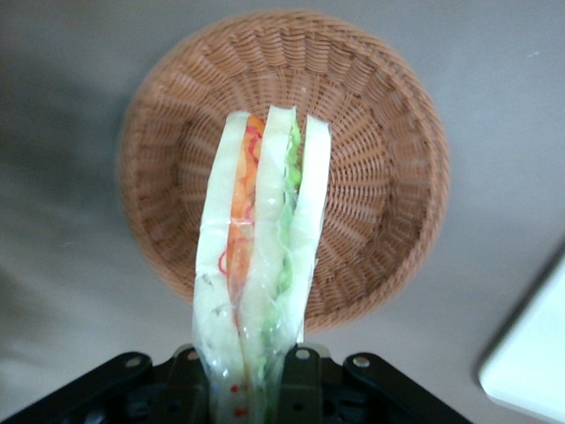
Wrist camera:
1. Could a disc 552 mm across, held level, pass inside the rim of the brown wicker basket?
Nope.
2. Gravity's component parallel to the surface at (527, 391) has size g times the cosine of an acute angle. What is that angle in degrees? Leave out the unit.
89
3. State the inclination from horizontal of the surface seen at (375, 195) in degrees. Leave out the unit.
8
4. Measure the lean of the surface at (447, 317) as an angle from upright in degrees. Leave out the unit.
90
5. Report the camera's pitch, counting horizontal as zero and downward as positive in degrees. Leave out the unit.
72
